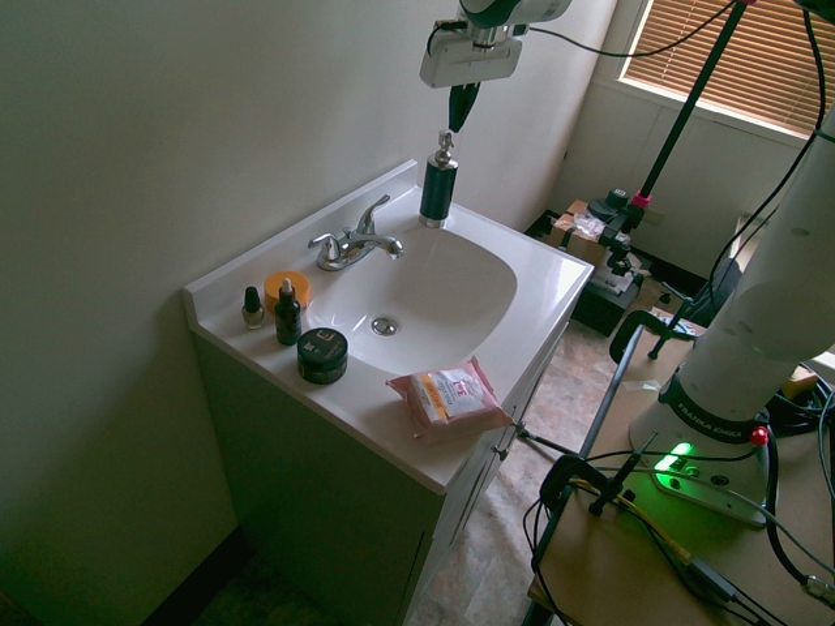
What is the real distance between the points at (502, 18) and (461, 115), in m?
0.263
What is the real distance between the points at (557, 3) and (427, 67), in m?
0.216
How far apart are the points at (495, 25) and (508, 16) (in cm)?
2.0
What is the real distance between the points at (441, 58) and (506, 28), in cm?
11.8
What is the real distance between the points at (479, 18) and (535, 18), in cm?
9.6
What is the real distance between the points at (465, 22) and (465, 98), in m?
0.133
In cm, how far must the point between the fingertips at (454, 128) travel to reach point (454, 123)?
1.9
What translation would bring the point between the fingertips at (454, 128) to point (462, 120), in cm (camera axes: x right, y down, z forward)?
1.3, -0.8, -1.9
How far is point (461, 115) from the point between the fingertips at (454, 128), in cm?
3.5
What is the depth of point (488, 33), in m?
0.814
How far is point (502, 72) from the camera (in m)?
0.926
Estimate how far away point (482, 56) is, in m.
0.873
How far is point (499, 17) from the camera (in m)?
0.683
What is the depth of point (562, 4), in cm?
73.4
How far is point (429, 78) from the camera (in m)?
0.839
